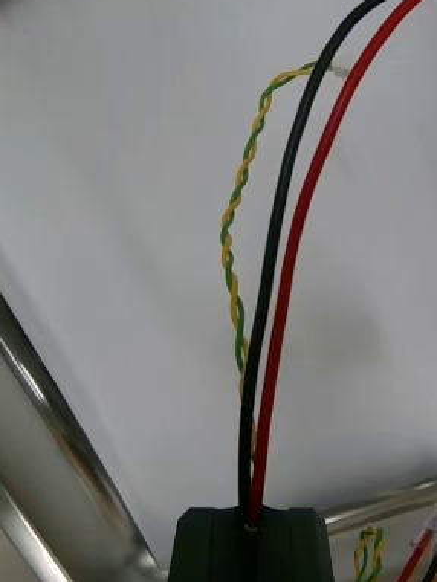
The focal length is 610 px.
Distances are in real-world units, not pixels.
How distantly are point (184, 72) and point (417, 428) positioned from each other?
134 millimetres

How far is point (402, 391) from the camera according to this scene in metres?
0.195

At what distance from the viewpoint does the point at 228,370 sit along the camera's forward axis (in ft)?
0.662

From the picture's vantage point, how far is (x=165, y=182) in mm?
181

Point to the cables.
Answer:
(292, 251)

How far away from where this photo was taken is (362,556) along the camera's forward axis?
199 millimetres

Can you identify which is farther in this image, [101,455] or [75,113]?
[101,455]

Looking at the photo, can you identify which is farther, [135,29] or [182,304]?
[182,304]

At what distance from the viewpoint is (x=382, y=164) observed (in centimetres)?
16.8

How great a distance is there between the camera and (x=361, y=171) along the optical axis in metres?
0.170

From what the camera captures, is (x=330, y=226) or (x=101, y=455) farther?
(x=101, y=455)

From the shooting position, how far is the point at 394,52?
6.15 inches

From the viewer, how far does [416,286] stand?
0.181 meters

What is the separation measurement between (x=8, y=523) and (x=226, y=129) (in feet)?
0.465

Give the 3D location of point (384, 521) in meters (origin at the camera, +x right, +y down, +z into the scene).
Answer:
(0.055, 0.076, 0.205)

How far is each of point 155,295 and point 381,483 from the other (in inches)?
3.94

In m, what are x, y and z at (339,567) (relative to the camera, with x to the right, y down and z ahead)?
(0.040, 0.090, 0.204)

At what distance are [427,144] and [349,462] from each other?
10.9 cm
